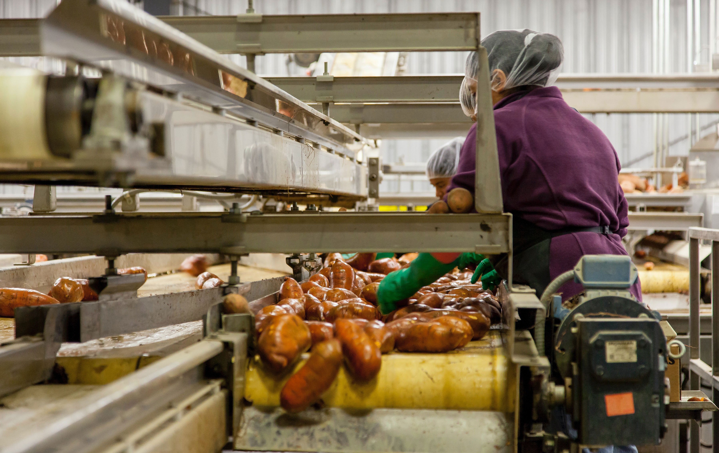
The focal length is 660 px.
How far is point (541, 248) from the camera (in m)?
1.572
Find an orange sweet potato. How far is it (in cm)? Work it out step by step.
Pixel: (435, 336)
Endpoints: (395, 343), (471, 329)
Size in the image = √((471 − 395)² + (343 − 329)²) = 77 px
Real size ≈ 16.7 cm
Distance from the camera = focal length × real size ÷ size in the image = 660 × 16.7 ÷ 77 = 143.1 cm
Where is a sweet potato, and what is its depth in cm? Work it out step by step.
Pixel: (469, 317)
Endpoints: (406, 315), (489, 325)
Size in the image = √((489 − 406)² + (325 − 315)²) = 84 px
Real size ≈ 19.7 cm
Distance from the camera = focal length × real size ÷ size in the image = 660 × 19.7 ÷ 84 = 154.8 cm
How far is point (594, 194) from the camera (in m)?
1.556
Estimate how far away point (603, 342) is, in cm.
125.8
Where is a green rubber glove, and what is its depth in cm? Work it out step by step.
Pixel: (410, 280)
Endpoints: (377, 301), (460, 255)
Size in the image = √((460 − 377)² + (301 − 255)²) = 95 px
Real size ≈ 24.0 cm
Distance from the camera = focal length × real size ÷ size in the image = 660 × 24.0 ÷ 95 = 166.7 cm
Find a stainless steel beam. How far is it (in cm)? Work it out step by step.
Pixel: (333, 32)
Endpoints: (165, 21), (477, 32)
Size in the image = √((477 − 165)² + (32 − 21)²) = 312 px
Real size ≈ 71.8 cm
Distance from the camera = focal length × real size ÷ size in the image = 660 × 71.8 ÷ 312 = 151.9 cm
